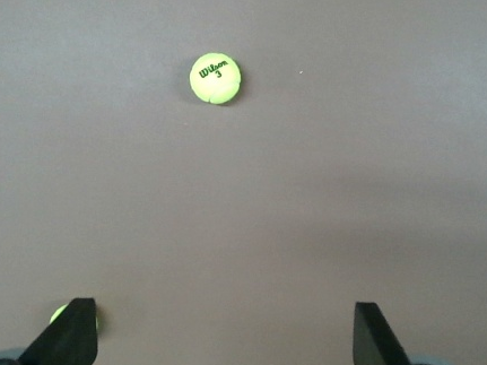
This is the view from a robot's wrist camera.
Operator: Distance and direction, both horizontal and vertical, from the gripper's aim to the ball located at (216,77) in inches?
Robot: I'd say 1.5 inches to the left and 5.3 inches up.
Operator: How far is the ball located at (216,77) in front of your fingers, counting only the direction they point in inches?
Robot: Approx. 16.8 inches.
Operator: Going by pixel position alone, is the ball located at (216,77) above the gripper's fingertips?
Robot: Yes.
